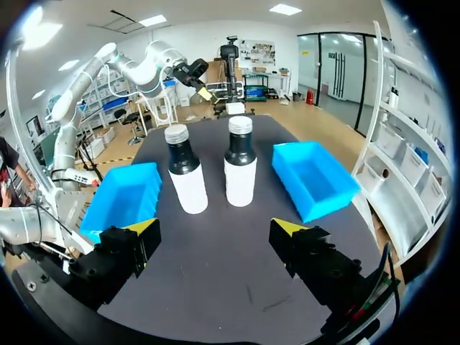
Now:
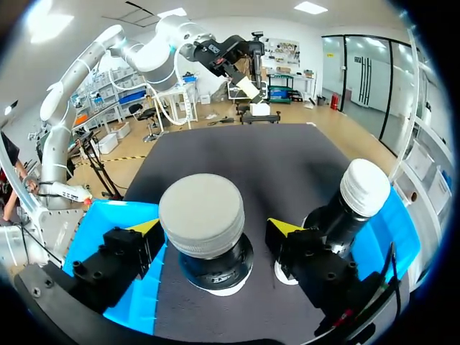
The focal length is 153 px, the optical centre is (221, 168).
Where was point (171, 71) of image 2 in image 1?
[157, 83]
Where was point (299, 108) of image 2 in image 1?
[275, 105]
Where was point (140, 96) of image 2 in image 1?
[123, 102]
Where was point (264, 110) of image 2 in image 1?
[239, 108]
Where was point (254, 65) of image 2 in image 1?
[228, 67]
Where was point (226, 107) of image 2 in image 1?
[204, 108]
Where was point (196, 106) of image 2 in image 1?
[176, 108]
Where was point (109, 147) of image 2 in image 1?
[96, 152]
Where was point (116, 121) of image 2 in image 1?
[101, 126]
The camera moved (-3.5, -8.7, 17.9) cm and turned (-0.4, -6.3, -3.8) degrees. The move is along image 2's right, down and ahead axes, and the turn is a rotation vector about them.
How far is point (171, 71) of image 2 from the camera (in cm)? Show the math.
In image 1: (157, 83)
Lens distortion: too large to triangulate
Depth by eye ≈ 35.8 cm
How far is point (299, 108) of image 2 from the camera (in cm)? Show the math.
In image 1: (275, 105)
Lens distortion: too large to triangulate
Depth by eye ≈ 308.3 cm
